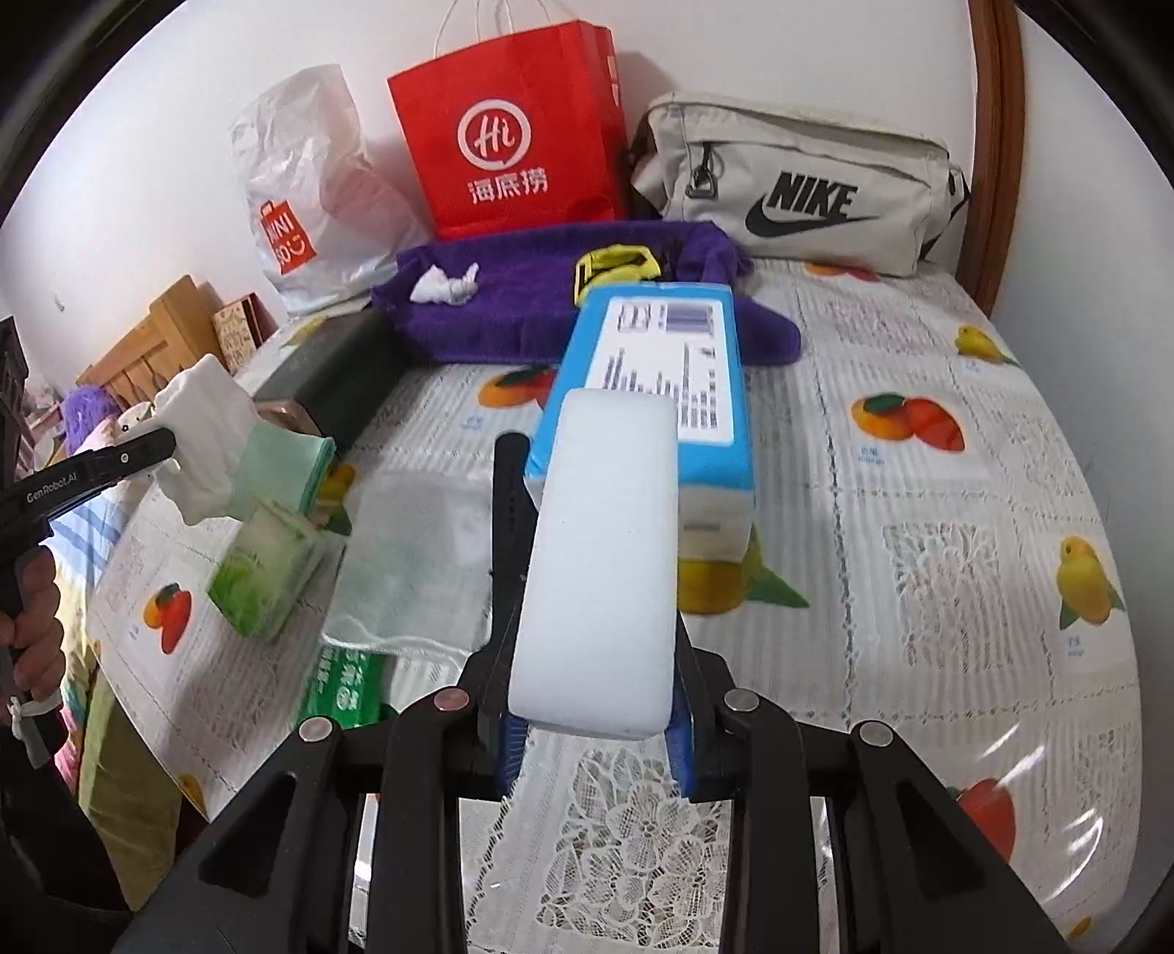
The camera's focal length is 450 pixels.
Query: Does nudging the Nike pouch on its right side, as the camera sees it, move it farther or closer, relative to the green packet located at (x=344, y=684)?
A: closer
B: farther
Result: A: closer
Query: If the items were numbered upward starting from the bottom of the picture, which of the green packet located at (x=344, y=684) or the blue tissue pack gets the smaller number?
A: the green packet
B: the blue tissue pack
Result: A: the green packet
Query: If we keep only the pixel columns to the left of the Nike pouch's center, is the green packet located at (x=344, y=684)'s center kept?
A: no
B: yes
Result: B: yes
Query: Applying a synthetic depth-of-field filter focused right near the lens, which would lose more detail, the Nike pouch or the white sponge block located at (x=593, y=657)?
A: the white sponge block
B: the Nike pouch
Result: B: the Nike pouch
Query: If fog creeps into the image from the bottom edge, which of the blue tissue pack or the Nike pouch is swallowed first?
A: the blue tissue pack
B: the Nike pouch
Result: A: the blue tissue pack
